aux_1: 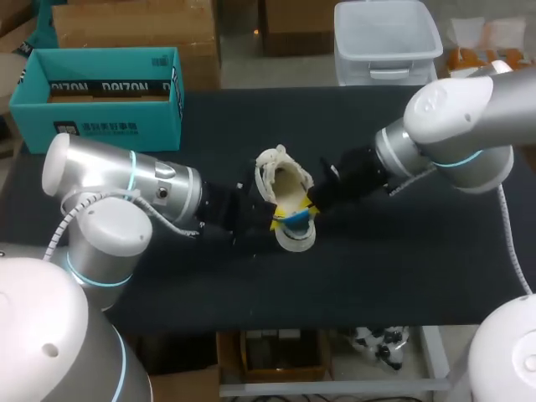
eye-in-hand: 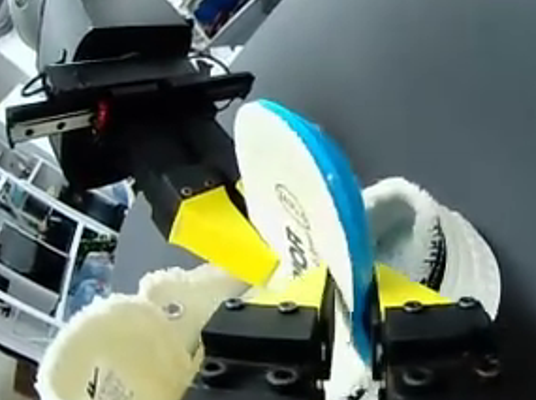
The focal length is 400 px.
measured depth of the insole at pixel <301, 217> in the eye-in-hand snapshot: 0.12 m.
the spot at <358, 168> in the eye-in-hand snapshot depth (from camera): 0.24 m.
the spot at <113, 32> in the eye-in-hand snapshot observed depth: 0.16 m.
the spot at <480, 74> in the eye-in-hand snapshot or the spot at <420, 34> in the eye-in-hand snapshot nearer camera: The spot at <480, 74> in the eye-in-hand snapshot.
